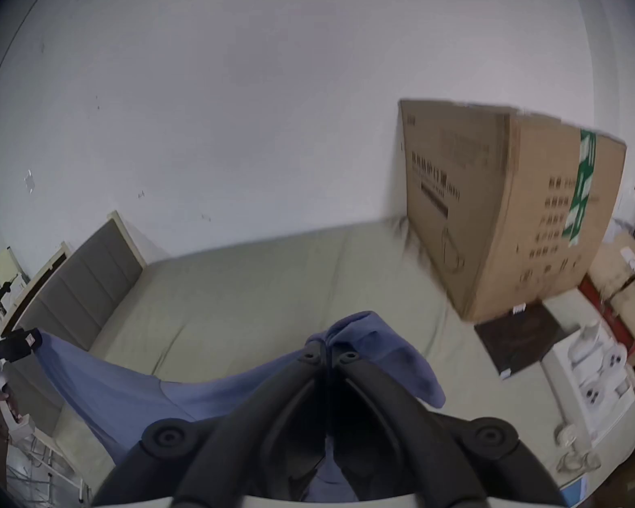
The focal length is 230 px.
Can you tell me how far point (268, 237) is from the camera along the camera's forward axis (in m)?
1.07

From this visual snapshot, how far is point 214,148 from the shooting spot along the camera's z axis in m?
0.83

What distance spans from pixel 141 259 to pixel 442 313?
1.55 m

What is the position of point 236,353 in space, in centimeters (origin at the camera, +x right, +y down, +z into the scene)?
(-22.8, 27.7, 58.1)

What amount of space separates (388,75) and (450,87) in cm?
26.5

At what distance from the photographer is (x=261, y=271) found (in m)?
0.87

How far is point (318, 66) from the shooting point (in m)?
0.64

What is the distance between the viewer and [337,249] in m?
0.88

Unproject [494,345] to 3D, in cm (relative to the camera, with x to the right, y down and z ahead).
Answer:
(43.1, 22.9, 42.4)

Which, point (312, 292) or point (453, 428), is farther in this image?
point (312, 292)

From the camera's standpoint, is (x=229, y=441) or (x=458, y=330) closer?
(x=229, y=441)

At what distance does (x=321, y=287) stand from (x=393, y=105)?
2.366 ft

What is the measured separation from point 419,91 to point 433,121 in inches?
12.75

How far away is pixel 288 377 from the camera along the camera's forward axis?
77 mm

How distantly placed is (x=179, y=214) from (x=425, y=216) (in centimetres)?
109.9

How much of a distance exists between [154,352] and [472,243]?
99.6cm

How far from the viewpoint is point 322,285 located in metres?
0.73

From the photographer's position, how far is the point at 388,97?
703mm

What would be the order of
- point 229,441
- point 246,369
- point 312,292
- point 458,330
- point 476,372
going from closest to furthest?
point 229,441
point 476,372
point 458,330
point 246,369
point 312,292

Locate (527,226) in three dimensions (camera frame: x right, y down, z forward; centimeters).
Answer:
(41.7, -5.2, 32.8)

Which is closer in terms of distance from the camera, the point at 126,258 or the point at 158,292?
the point at 158,292

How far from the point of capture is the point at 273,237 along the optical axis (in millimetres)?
1056

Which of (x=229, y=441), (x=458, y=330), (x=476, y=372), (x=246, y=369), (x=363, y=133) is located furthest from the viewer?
(x=363, y=133)
